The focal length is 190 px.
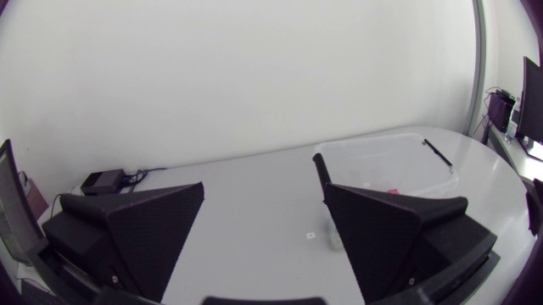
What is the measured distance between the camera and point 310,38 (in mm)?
546

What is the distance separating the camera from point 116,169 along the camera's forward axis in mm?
685

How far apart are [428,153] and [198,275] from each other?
576 millimetres

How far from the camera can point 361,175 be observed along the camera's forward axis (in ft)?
1.34

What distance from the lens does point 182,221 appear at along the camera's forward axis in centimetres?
7.6

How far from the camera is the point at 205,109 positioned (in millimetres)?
618

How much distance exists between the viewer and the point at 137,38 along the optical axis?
469 mm

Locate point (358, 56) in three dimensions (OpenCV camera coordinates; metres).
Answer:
(0.339, -0.293, 0.584)

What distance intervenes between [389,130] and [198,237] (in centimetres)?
83.6

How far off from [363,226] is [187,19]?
632mm

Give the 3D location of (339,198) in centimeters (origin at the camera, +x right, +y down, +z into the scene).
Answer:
(3.7, 2.9, 8.5)

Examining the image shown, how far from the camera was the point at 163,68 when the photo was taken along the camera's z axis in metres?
0.53

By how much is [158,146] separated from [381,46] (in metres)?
0.93

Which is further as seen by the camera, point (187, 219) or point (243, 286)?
point (243, 286)

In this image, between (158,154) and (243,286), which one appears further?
(158,154)

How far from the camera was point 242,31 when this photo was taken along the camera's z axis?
517 mm

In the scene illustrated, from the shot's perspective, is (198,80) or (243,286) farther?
(198,80)

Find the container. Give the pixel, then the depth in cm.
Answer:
[382,152], 38.3 cm
